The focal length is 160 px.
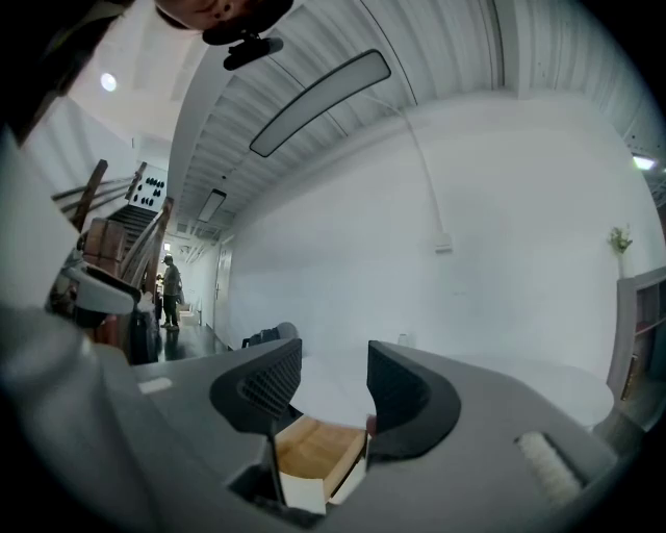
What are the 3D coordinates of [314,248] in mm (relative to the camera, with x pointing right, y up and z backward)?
(-148, 143, -1273)

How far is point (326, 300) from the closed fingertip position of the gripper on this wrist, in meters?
1.042

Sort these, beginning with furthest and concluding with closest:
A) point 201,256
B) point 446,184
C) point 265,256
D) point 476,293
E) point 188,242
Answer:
point 201,256 > point 188,242 > point 265,256 > point 446,184 > point 476,293

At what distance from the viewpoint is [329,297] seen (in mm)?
1115

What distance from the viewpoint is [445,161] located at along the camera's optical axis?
0.729 meters

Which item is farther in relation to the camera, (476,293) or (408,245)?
(408,245)

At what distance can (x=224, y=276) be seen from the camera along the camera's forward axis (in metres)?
2.726

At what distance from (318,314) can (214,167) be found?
2.201 m

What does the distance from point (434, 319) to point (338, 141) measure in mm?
1701

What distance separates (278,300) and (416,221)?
1358mm

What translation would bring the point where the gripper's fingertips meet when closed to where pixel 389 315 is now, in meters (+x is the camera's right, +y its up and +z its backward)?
(0.330, -0.233, -0.732)

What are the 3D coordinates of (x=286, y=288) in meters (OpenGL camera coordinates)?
(-0.433, -0.218, -1.428)

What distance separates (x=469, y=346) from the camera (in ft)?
1.853

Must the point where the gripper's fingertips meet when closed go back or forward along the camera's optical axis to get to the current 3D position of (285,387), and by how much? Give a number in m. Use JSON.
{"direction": "back", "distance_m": 0.028}

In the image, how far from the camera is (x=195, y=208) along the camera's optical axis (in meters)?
2.430

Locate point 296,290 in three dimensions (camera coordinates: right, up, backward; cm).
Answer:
(-32.2, -22.2, -134.2)

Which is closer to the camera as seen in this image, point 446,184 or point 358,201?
point 446,184

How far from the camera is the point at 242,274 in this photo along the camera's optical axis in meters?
2.116

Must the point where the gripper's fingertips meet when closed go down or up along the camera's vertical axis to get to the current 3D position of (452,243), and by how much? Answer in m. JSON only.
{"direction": "up", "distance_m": 0.170}

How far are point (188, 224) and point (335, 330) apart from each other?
12.816ft

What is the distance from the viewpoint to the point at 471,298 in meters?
0.601

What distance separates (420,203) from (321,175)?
3.227ft

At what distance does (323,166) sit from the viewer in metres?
1.386

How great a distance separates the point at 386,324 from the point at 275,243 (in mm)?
1380

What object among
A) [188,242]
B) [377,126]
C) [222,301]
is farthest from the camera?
[188,242]

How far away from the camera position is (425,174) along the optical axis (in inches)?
31.82
